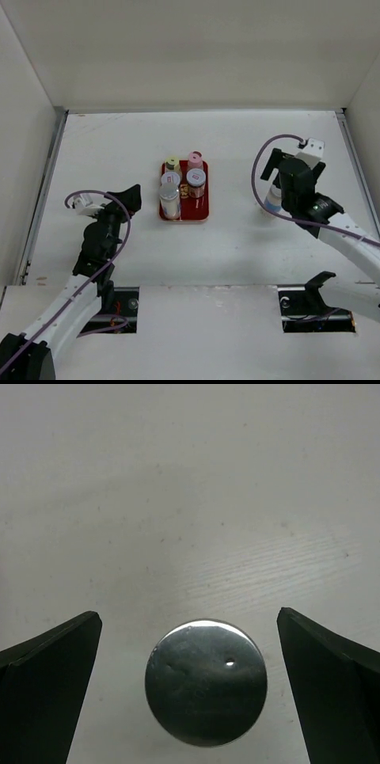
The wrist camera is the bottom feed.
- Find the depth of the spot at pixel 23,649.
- 0.098 m.
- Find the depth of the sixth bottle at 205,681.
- 0.139 m.
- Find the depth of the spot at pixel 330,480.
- 0.315 m.
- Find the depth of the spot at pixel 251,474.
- 0.325 m.
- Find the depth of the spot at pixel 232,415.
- 0.344 m.
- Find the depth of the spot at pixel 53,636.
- 0.111 m.
